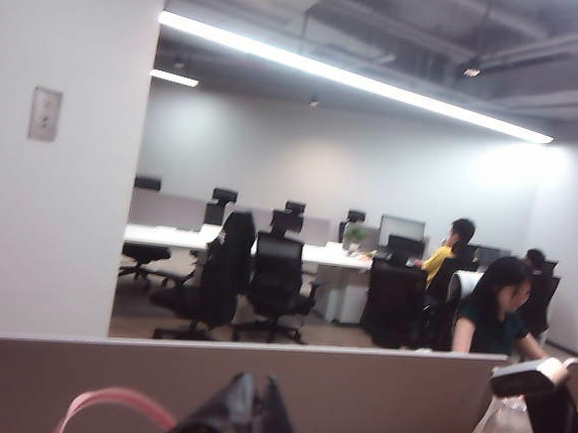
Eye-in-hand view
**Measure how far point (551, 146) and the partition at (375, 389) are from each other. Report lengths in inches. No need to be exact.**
Around 231 inches.

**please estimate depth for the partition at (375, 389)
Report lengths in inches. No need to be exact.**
Around 41 inches.

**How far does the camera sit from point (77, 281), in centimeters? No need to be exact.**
Around 243 centimeters.

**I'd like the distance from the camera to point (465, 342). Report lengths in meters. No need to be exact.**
Around 2.05 meters.

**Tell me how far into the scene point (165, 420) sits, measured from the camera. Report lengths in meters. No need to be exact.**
Around 0.57 meters.

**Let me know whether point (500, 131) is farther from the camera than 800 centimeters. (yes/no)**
No.

